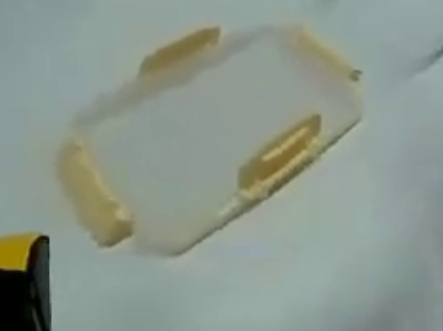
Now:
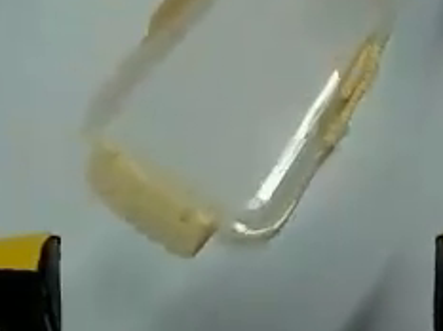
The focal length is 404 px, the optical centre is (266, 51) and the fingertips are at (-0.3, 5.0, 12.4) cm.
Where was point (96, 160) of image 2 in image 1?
[67, 152]
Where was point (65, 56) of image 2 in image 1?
[76, 72]
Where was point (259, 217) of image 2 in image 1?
[172, 236]
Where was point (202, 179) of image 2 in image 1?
[140, 194]
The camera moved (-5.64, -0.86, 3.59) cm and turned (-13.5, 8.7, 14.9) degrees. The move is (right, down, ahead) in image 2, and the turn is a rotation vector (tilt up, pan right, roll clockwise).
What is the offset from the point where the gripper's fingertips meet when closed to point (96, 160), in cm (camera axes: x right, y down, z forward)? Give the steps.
Match in image 1: (67, 152)
Lens distortion: too large to triangulate
Depth ≈ 17.4 cm
Right of the camera ≈ -8.1 cm
Down from the camera ≈ 5.1 cm
Offset = (right, down, depth) − fingertips = (-8.1, 5.1, 17.4) − (-0.3, 5.0, 12.4) = (-7.8, 0.1, 5.0) cm
Would closing now pinch that exact spot? no
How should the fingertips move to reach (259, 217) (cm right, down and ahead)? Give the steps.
Match in image 1: (172, 236)
Lens distortion: large, but it has little effect on this depth
Without the rotation = (172, 236) rotated by (13.5, -8.7, -14.9) degrees = (153, 160)
Disparity in x = 153 − 259 = -106 px
Pixels from centre = 153 − 266 = -113 px
Depth = (focal length × move right − pixels from centre × move ahead) / disparity = (404 × (-5.64) − (-113) × 3.59) / (-106) = (-2278.56 − (-405.67)) / (-106) = -1872.89 / (-106) = 17.7 cm
Right of the camera ≈ -0.3 cm
Down from the camera ≈ 7.7 cm
Offset = (right, down, depth) − fingertips = (-0.3, 7.7, 17.7) − (-0.3, 5.0, 12.4) = (0.0, 2.7, 5.3) cm
Would closing now pinch that exact spot? no
